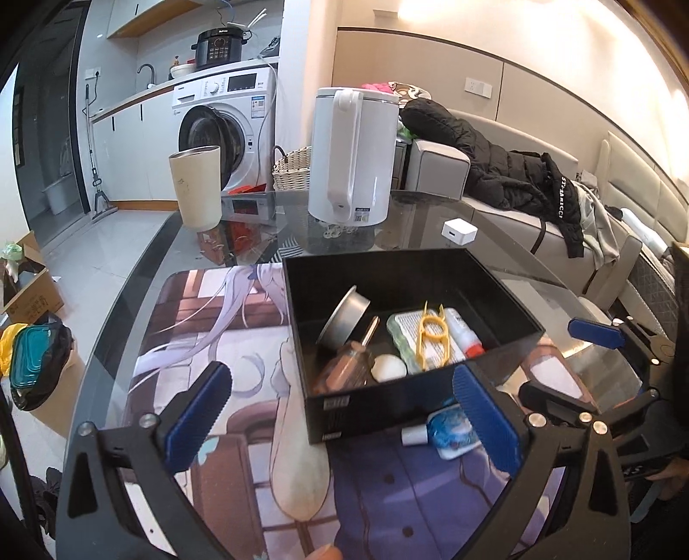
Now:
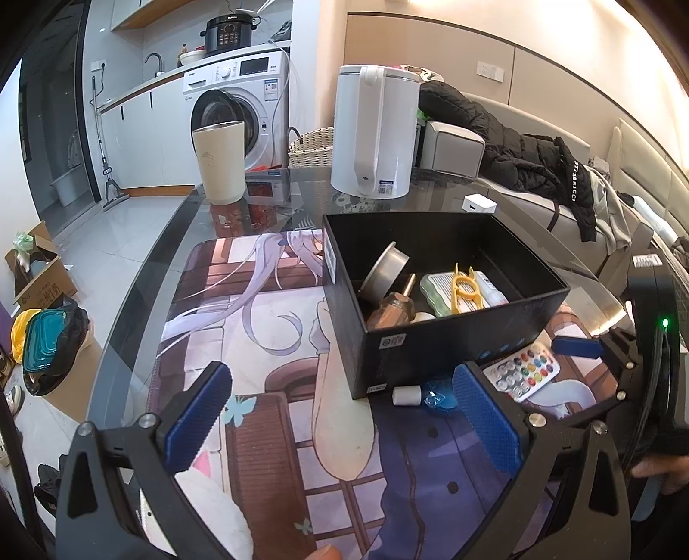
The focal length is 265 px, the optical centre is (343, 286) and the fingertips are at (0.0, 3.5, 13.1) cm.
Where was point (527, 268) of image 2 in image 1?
[501, 307]
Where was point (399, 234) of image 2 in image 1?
[362, 277]
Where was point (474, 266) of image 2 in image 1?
[446, 303]
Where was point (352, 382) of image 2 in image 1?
[308, 428]
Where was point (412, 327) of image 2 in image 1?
[356, 390]
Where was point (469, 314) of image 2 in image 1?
[424, 372]
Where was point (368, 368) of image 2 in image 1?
[318, 421]
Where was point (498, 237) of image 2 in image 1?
[472, 274]
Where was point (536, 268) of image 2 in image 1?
[510, 309]
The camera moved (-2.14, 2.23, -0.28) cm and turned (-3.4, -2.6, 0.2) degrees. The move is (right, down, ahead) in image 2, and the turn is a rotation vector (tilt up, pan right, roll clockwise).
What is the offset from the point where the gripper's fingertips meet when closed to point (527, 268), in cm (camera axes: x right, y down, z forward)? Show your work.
Match in image 1: (501, 307)
Lens distortion: too large to triangulate
Depth ≈ 19.5 cm
Right of the camera ≈ 16.5 cm
Down from the camera ≈ -1.6 cm
From the fingertips = (right, down, depth) - fingertips = (16.5, -1.6, 19.5) - (0.0, 3.5, 13.1) = (16.5, -5.1, 6.4) cm
If I closed now, would that point be between the fingertips? no
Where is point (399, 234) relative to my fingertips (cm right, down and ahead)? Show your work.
Match in image 1: (362, 277)
Lens distortion: small
Without the rotation = (362, 277) rotated by (3.4, 2.6, -0.2) degrees = (374, 261)
Parallax in y = 261 - 234 = 27 px
Pixels from centre = 261 - 286 = -25 px
Depth = (focal length * move down - pixels from centre * move ahead) / parallax = (265 * 2.23 - (-25) * (-0.28)) / 27 = (590.95 - 7) / 27 = 583.95 / 27 = 21.6 cm
Right of the camera ≈ 4.8 cm
Down from the camera ≈ -4.3 cm
From the fingertips = (right, down, depth) - fingertips = (4.8, -4.3, 21.6) - (0.0, 3.5, 13.1) = (4.8, -7.8, 8.5) cm
If I closed now, would that point be between the fingertips? no
